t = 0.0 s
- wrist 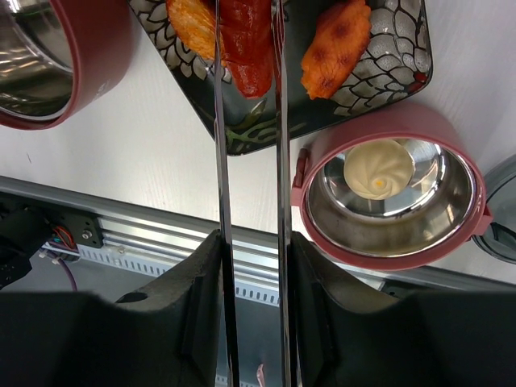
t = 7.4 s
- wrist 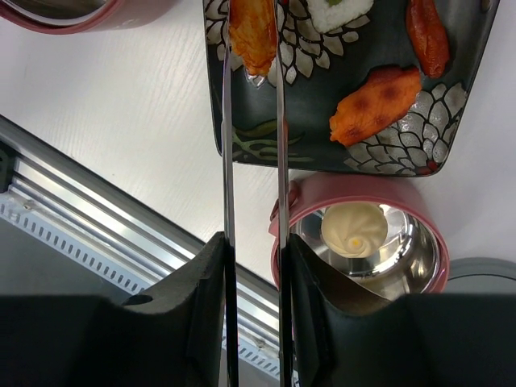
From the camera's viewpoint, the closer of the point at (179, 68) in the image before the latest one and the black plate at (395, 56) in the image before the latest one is the black plate at (395, 56) in the image before the latest one.
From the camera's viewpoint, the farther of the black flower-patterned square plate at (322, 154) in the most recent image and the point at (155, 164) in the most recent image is the point at (155, 164) in the most recent image.
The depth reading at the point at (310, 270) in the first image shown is 9.7 cm.
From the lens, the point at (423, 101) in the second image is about 24.1 cm away.
